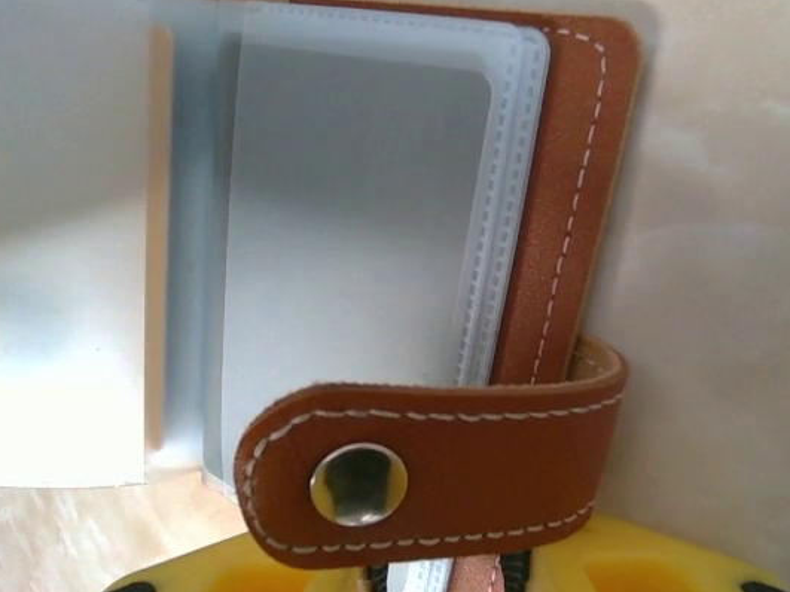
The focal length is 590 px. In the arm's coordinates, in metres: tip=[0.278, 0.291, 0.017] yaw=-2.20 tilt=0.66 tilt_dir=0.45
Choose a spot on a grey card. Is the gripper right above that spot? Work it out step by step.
Grey card: pixel (350, 265)
Where the gripper would land: (472, 504)
Gap right in the image: about -0.014 m
Gap up in the image: about 0.040 m
Image right, in the arm's axes = (cos(yaw), sin(yaw)) = (cos(-2.20), sin(-2.20)) = (-0.589, -0.808)
Image up, in the arm's axes = (-sin(yaw), cos(yaw)) = (0.808, -0.589)
Move = gap right * image right + gap up * image up = -0.014 * (-0.589, -0.808) + 0.040 * (0.808, -0.589) = (0.041, -0.012) m
Goal = tip + move = (0.278, 0.291) + (0.041, -0.012) = (0.319, 0.279) m
Distance to move = sqrt(0.041^2 + (-0.012)^2) = 0.043 m
Lined up (within 0.02 m)? 0.043 >= 0.02, so no
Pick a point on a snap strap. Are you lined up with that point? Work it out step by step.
Snap strap: pixel (432, 473)
Where the gripper would land: (472, 504)
Gap right in the image: about 0.015 m, after correcting for the viewing angle (in raw pixels, the point is left of the landing spot)
Gap up in the image: about 0.022 m
Image right, in the arm's axes = (cos(yaw), sin(yaw)) = (cos(-2.20), sin(-2.20)) = (-0.589, -0.808)
Image up, in the arm's axes = (-sin(yaw), cos(yaw)) = (0.808, -0.589)
Move = gap right * image right + gap up * image up = 0.015 * (-0.589, -0.808) + 0.022 * (0.808, -0.589) = (0.009, -0.025) m
Goal = tip + move = (0.278, 0.291) + (0.009, -0.025) = (0.287, 0.266) m
Distance to move = sqrt(0.009^2 + (-0.025)^2) = 0.027 m
Lined up (within 0.02 m)? 0.027 >= 0.02, so no
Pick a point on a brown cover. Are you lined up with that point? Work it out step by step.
Brown cover: pixel (566, 206)
Where the gripper would land: (472, 504)
Gap right in the image: about 0.019 m
Gap up in the image: about 0.049 m
Image right, in the arm's axes = (cos(yaw), sin(yaw)) = (cos(-2.20), sin(-2.20)) = (-0.589, -0.808)
Image up, in the arm's axes = (-sin(yaw), cos(yaw)) = (0.808, -0.589)
Move = gap right * image right + gap up * image up = 0.019 * (-0.589, -0.808) + 0.049 * (0.808, -0.589) = (0.028, -0.044) m
Goal = tip + move = (0.278, 0.291) + (0.028, -0.044) = (0.306, 0.247) m
Distance to move = sqrt(0.028^2 + (-0.044)^2) = 0.052 m
Lined up (within 0.02 m)? 0.052 >= 0.02, so no
